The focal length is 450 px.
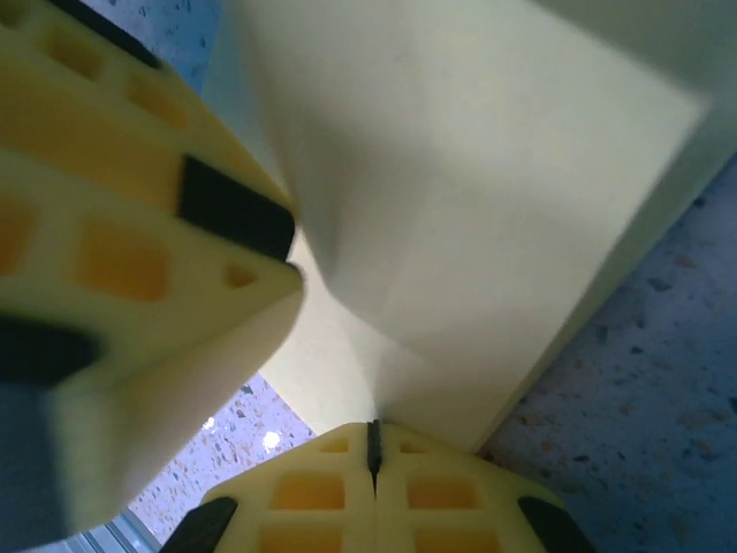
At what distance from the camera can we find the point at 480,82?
0.213 ft

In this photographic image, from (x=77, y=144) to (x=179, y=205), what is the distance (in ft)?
0.050

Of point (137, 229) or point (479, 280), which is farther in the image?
point (479, 280)

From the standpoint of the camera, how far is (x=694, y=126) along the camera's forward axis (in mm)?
52

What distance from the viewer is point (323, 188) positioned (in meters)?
0.088

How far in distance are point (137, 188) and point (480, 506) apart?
2.66 inches

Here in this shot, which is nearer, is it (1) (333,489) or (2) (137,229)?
(2) (137,229)

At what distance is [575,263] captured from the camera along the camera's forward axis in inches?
2.45

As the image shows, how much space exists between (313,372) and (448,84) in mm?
65

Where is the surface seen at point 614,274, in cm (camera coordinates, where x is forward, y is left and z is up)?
(6.1, -3.3, 0.1)

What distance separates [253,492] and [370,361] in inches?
1.34

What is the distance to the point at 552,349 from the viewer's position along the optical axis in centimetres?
6.8

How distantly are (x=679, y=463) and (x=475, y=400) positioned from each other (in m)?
0.030

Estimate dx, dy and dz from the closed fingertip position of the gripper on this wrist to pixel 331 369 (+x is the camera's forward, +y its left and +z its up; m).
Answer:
(0.005, 0.010, 0.015)

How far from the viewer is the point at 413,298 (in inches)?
3.14

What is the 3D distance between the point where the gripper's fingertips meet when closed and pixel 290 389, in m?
0.027

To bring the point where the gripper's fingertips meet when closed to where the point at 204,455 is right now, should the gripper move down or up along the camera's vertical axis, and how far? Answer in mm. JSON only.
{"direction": "down", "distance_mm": 20}

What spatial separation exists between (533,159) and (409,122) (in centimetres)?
2.1

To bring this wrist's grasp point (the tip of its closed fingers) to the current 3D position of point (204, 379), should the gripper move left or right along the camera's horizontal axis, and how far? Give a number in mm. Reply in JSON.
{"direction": "left", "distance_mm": 21}

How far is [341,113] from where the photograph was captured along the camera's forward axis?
81 millimetres

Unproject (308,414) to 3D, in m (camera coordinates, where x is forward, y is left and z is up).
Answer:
(0.106, 0.015, -0.031)

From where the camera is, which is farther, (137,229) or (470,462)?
(470,462)

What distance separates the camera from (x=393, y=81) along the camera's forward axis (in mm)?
73

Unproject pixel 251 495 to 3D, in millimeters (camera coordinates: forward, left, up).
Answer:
(64, 17, -30)

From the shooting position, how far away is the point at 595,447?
0.068m
